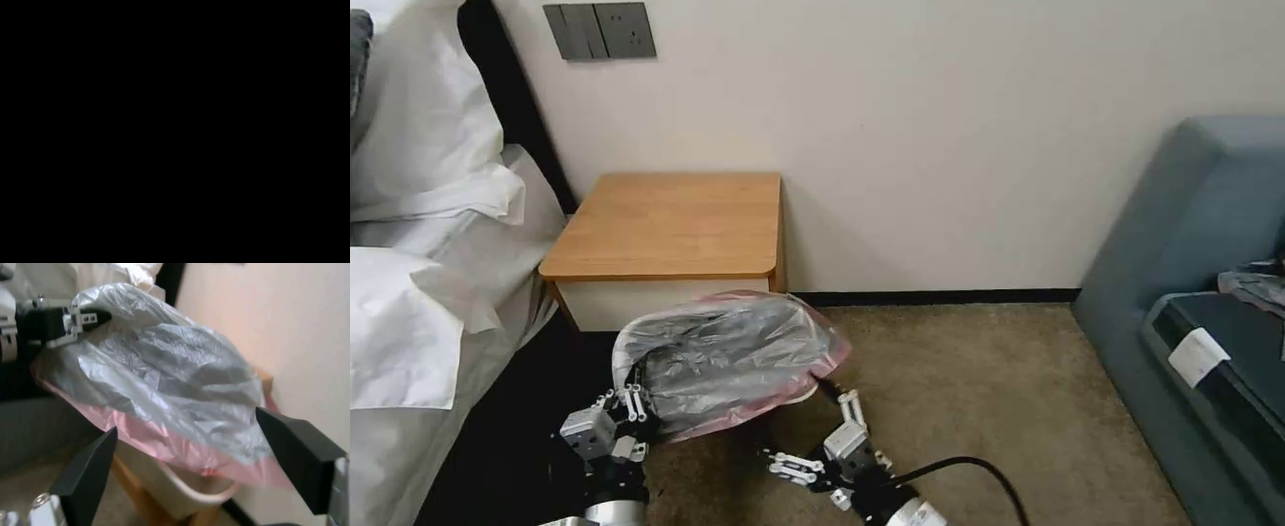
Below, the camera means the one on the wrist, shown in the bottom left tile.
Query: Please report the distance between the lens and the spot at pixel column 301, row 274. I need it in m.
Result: 0.534 m.
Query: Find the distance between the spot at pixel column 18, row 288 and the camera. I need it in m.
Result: 0.375 m.
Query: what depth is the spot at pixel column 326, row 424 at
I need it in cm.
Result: 51.7 cm.
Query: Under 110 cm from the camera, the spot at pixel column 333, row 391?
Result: Yes.
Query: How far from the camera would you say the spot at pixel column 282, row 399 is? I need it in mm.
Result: 588 mm.
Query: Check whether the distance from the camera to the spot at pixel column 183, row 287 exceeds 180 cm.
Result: No.
